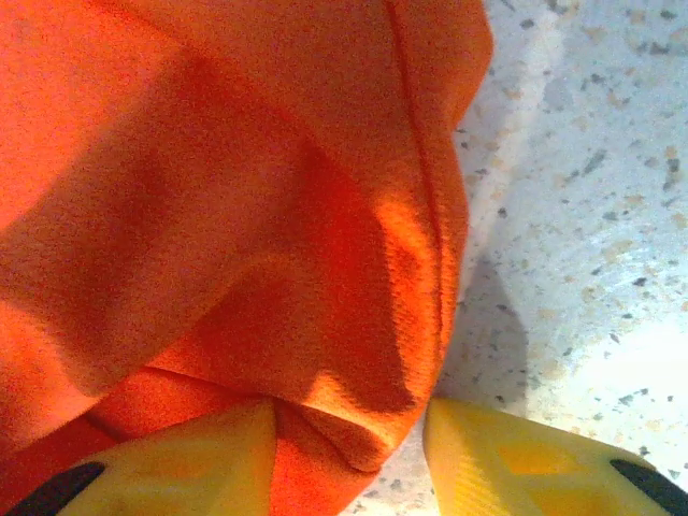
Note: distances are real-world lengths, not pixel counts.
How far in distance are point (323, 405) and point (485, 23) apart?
75 mm

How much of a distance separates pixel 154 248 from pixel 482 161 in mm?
63

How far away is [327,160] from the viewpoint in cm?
7.7

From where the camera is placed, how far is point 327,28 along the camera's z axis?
2.75 inches

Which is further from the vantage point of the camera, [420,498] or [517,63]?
[420,498]

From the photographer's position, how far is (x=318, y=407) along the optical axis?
0.083 metres

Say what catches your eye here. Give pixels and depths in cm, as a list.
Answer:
- hem (355,419): 8.2 cm

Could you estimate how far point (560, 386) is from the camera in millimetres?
84

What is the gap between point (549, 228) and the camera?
0.078m

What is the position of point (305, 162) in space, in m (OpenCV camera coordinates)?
(-0.007, -0.019, 0.079)

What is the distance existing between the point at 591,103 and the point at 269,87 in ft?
0.184

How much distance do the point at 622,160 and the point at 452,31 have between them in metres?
0.037

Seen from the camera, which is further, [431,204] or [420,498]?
[420,498]

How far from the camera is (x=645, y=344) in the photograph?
79mm

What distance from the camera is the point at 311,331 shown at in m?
0.082

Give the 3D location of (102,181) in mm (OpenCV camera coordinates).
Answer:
(-44, -15, 76)

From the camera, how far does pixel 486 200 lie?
0.260 ft
